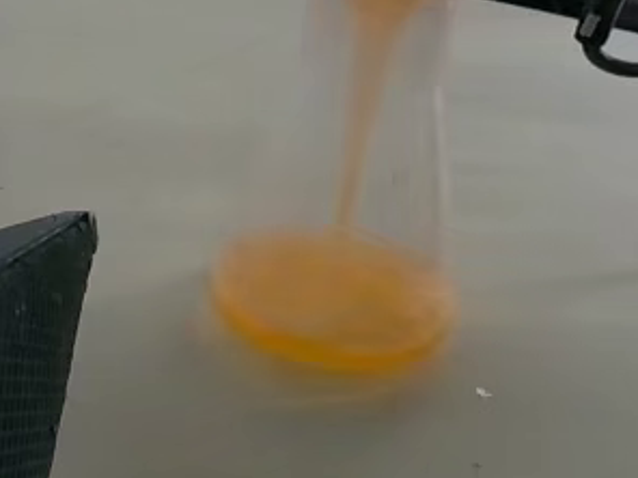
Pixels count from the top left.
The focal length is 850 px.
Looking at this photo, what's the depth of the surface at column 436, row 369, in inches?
Approximately 11.8 inches.

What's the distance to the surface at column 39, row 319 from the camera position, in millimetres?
The depth is 84 millimetres.

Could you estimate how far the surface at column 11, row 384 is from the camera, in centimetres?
Around 7.6 centimetres.

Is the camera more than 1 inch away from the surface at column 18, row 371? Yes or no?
yes

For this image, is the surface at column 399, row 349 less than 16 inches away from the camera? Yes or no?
yes

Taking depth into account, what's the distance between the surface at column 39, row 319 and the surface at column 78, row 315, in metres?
About 0.017 metres, straight-line.

